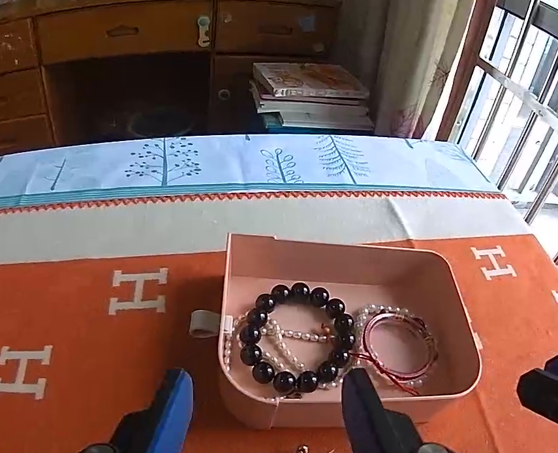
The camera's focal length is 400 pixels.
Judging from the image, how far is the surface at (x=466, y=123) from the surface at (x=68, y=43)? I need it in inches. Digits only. 42.6
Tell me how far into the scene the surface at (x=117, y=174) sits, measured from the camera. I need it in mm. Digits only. 419
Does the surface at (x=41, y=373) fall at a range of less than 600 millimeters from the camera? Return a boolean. true
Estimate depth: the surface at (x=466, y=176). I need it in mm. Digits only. 505
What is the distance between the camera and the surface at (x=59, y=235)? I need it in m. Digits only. 0.340
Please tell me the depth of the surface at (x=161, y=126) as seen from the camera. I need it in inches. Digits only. 52.1
